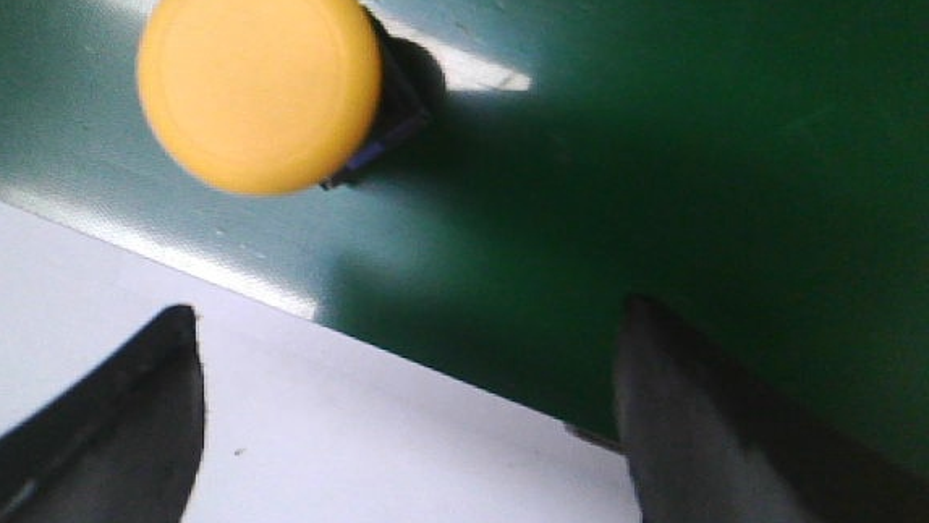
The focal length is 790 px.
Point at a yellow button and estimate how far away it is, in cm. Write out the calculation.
Position in the image: (258, 51)
Opposite edges: (138, 70), (381, 70)
Size in pixels = 381 − 138 = 243 px
Physical size ≈ 3.5 cm
Distance = focal length × physical size / size in pixels = 790 × 3.5 / 243 = 11.4 cm
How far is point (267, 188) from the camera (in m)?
0.11
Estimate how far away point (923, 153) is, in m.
0.18
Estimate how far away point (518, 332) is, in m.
0.19
